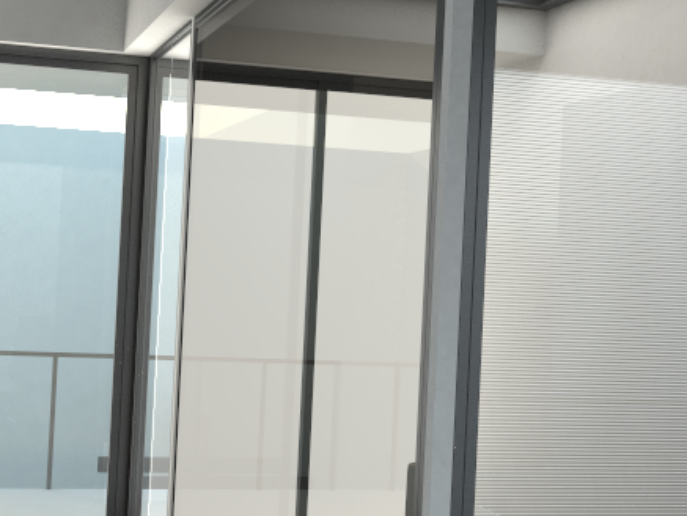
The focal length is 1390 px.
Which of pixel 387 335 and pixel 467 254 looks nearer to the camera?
pixel 467 254

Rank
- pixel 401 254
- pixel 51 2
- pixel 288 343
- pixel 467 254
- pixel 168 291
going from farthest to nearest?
1. pixel 51 2
2. pixel 168 291
3. pixel 288 343
4. pixel 401 254
5. pixel 467 254

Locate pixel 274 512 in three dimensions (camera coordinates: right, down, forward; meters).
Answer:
(-0.23, 0.83, 4.54)

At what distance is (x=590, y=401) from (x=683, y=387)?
247 millimetres

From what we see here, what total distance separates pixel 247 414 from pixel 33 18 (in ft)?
10.8

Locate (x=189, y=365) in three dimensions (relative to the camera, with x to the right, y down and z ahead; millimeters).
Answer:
(-672, 469, 6070)

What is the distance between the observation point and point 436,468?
318 cm

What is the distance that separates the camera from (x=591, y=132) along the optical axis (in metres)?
3.30

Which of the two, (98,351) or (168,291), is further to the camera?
(98,351)

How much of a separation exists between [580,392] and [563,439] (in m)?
0.12

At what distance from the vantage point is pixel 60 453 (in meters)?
7.54

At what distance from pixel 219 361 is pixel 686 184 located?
100 inches

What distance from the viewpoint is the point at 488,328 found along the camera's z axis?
3.22m

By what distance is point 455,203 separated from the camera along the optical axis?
3.19 meters

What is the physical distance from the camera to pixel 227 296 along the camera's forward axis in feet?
17.7

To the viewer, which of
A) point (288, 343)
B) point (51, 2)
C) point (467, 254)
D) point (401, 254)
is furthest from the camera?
point (51, 2)

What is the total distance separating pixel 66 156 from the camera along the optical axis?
297 inches

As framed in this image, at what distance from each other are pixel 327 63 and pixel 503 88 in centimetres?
106

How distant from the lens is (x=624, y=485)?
333 cm

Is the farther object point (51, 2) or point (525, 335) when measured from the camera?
point (51, 2)

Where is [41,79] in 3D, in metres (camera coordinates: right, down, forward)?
(-1.63, -0.96, 7.51)

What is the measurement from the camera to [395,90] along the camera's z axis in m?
3.57

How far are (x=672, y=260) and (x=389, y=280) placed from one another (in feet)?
2.30
